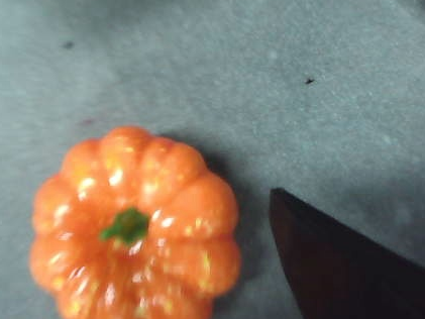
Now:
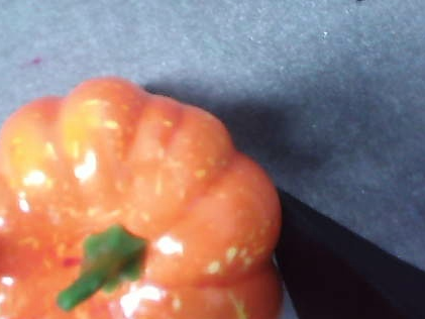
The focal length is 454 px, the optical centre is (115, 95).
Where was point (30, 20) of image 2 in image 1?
[86, 95]
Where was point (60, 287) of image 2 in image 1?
[104, 246]
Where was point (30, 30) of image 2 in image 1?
[86, 101]
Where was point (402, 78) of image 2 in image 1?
[340, 135]
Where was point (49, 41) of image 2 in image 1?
[98, 109]
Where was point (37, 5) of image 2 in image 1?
[91, 85]
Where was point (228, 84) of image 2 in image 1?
[218, 138]
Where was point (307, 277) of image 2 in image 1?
on the gripper
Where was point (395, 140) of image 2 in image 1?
[337, 179]
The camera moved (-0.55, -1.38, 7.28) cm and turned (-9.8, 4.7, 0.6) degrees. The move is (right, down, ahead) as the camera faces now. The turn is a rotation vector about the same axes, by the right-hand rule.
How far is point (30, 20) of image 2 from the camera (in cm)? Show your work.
Same point in image 1: (86, 95)
Lens distortion: small
Corrected for the turn = (86, 95) rotated by (9.8, -4.7, -0.6) degrees = (47, 17)
Parallax in x = 47 - 30 = 17 px
Pixels from centre = 47 - 115 = -68 px
Depth = (focal length * move right - pixels from centre * move ahead) / parallax = (454 * (-0.55) - (-68) * 7.28) / 17 = (-249.7 - (-495.04)) / 17 = 245.34 / 17 = 14.4 cm
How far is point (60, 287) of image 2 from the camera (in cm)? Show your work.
Same point in image 1: (104, 246)
Lens distortion: small
Corrected for the turn = (104, 246) rotated by (9.8, -4.7, -0.6) degrees = (69, 164)
Parallax in y = 164 - 287 = -123 px
Pixels from centre = 164 - 95 = 69 px
Depth = (focal length * move down - pixels from centre * move ahead) / parallax = (454 * (-1.38) - 69 * 7.28) / (-123) = (-626.52 - 502.32) / (-123) = -1128.84 / (-123) = 9.2 cm
